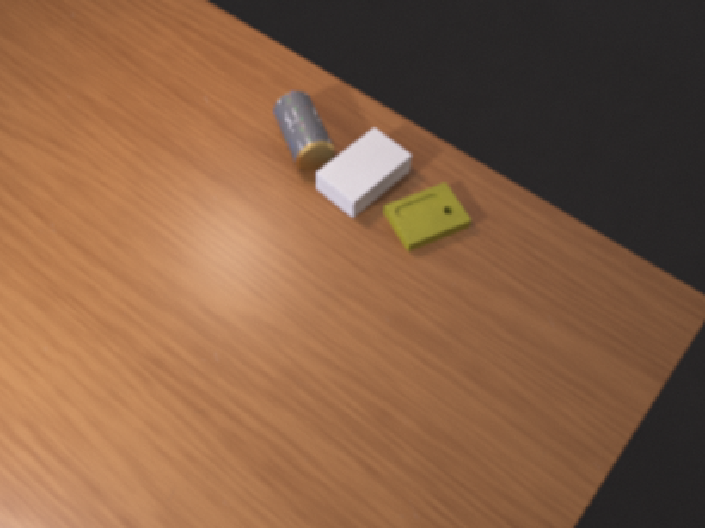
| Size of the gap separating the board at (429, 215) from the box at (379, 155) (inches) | 1 inch |
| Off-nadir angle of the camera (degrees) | 32° |
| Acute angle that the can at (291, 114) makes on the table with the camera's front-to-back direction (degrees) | 24° |
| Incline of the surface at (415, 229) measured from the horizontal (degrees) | 1° |
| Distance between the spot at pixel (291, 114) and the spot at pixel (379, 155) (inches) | 6 inches |
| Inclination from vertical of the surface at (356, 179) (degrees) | 90° |
